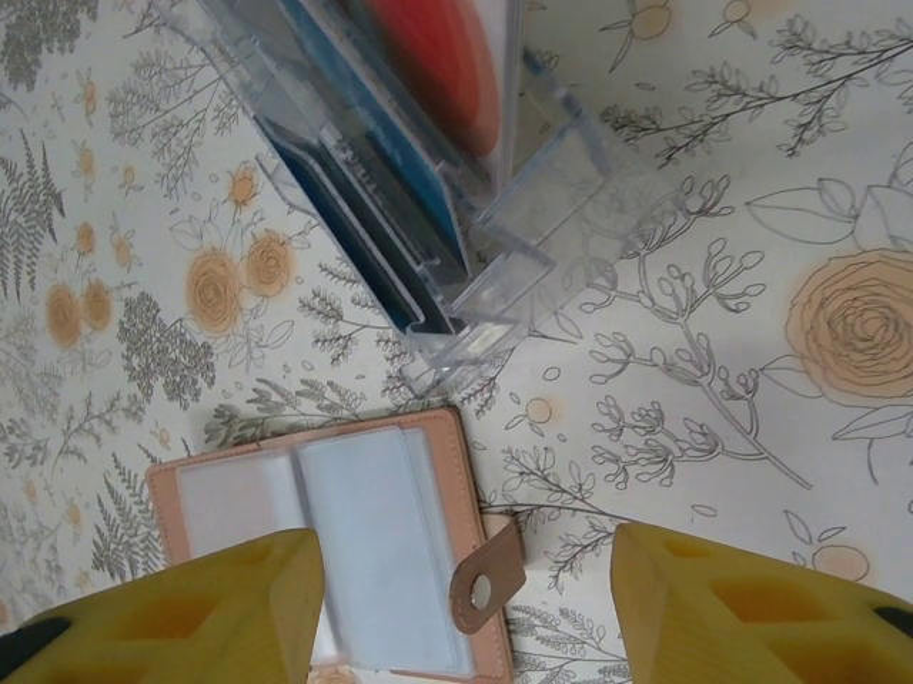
**Sideways, where's the card holder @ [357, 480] compared to the fingertips? Reply in plain English.**
The side offset from the fingertips to the card holder works out to 1.6 in left.

**depth from camera for the card holder
Reply in plain English.**
The card holder is at a depth of 8.8 in.

